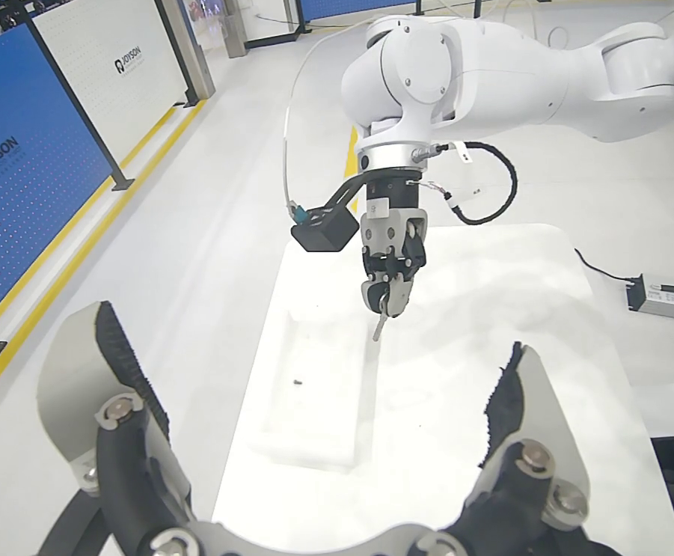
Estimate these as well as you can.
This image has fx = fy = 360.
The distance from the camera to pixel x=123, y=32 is nine feet.
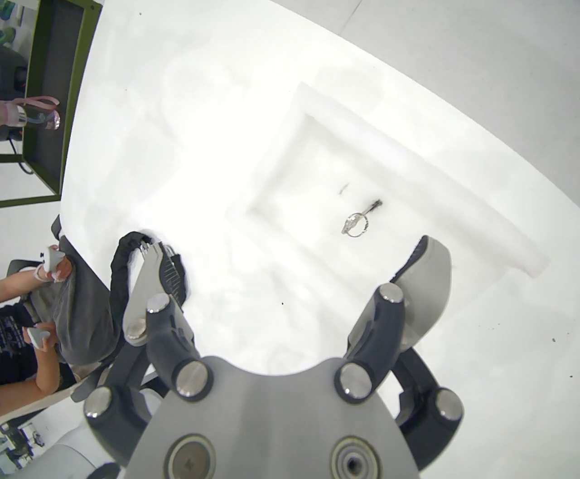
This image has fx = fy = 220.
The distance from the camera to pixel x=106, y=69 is one foot.
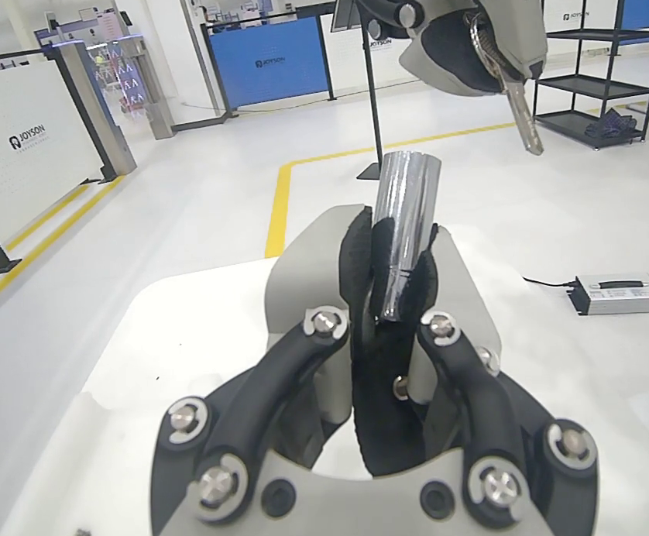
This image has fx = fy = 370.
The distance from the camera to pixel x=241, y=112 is seventeen feet.
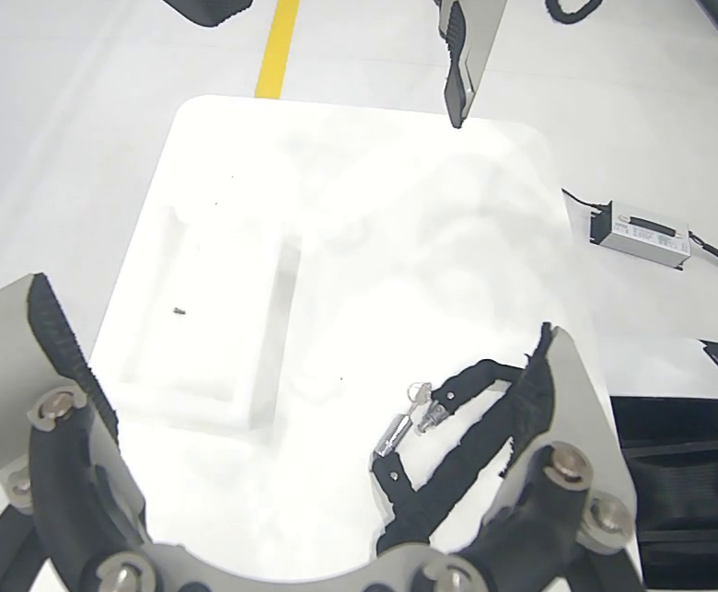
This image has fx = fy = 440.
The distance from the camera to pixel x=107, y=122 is five feet.
